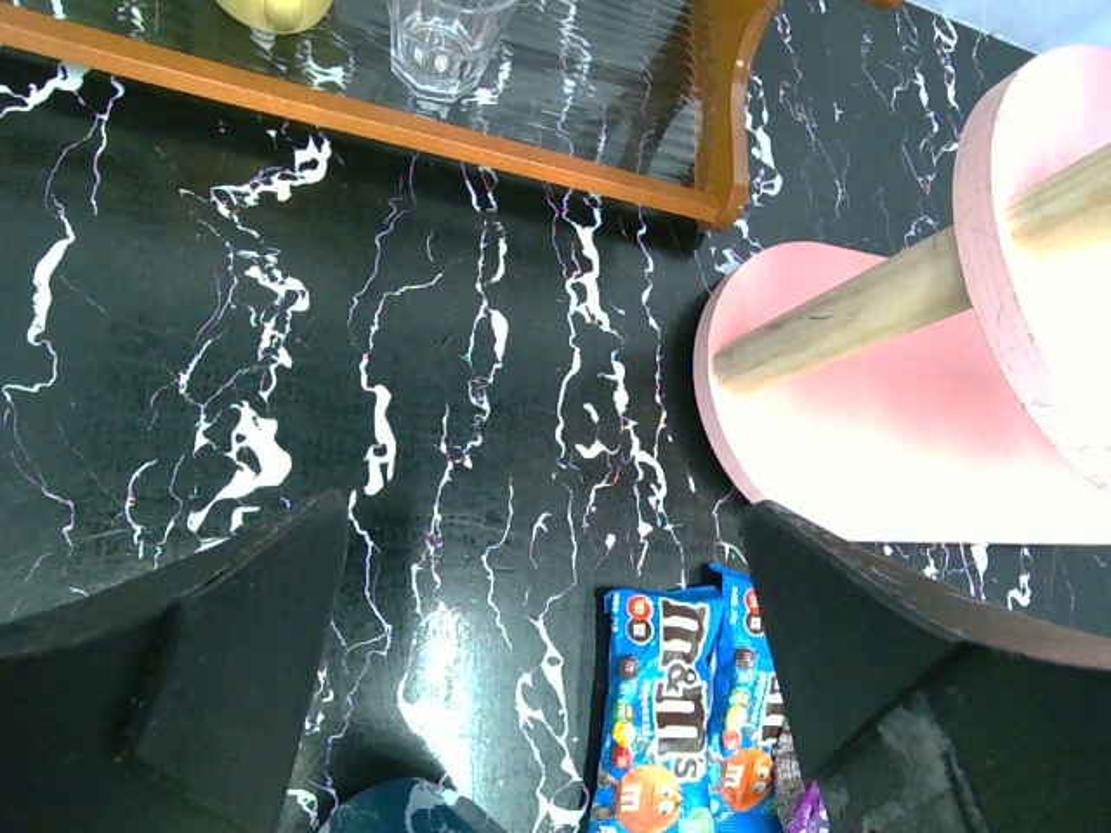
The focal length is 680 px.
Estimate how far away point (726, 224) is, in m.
0.391
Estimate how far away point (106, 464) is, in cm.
27.4
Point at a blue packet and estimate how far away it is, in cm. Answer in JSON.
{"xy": [653, 773], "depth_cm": 30.5}
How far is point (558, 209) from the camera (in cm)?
38.0
